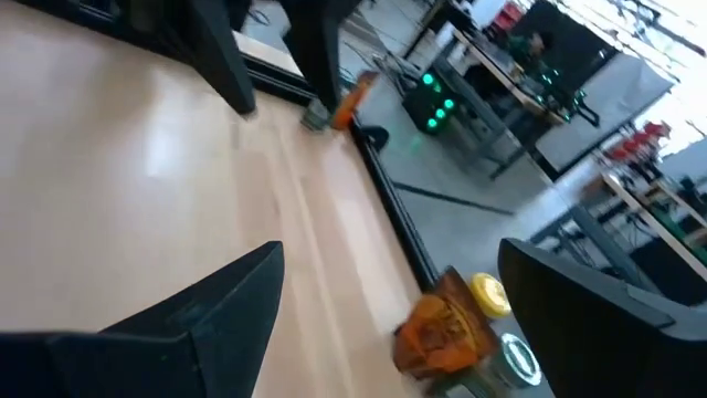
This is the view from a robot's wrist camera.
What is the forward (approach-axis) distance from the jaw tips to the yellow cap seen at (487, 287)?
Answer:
21.5 cm
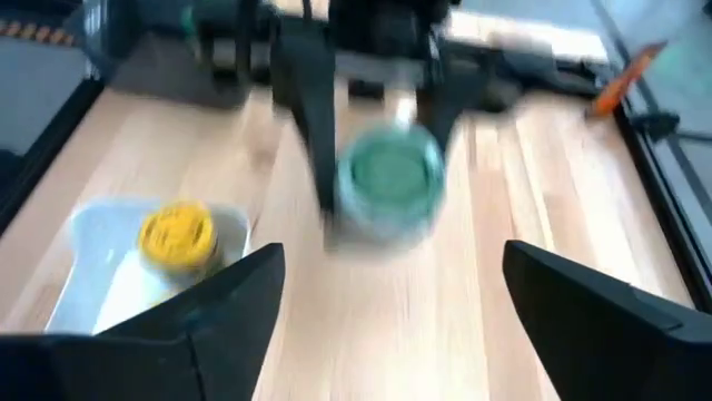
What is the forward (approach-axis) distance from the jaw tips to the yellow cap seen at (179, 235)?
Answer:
12.3 cm
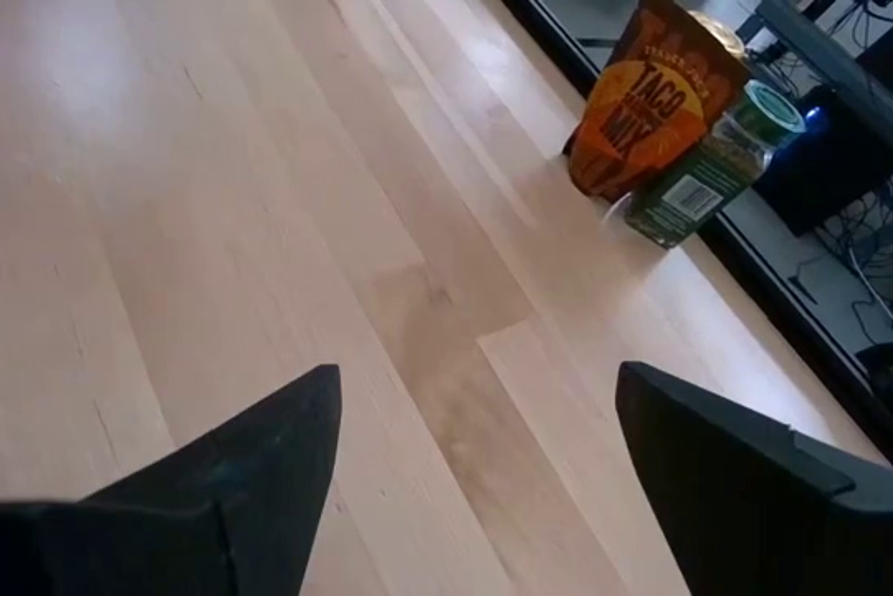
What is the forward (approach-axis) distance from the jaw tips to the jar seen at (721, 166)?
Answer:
23.8 cm
